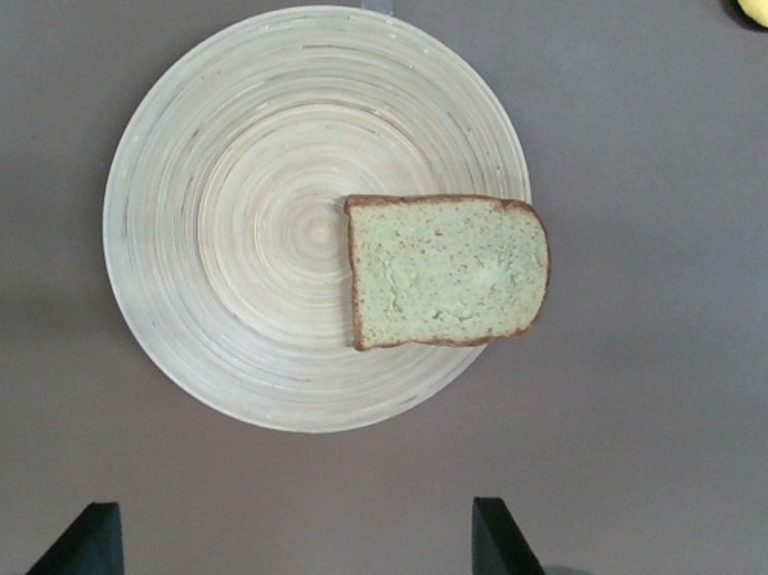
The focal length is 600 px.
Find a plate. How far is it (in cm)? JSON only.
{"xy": [304, 108], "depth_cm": 41.2}
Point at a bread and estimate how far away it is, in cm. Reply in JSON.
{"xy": [449, 269], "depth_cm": 43.0}
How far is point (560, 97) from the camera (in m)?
0.454
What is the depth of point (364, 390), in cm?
46.7
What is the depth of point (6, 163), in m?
0.407
